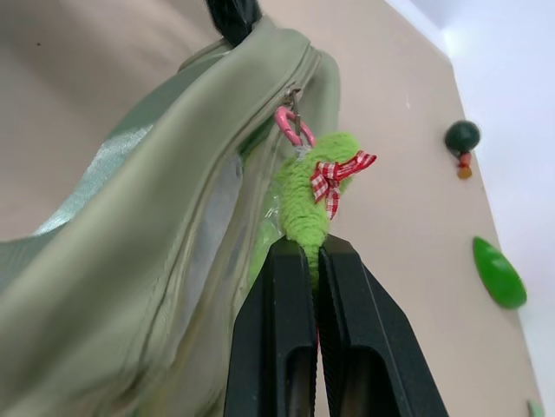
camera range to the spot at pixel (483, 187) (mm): 633
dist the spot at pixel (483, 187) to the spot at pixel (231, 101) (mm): 651
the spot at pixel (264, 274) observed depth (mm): 77
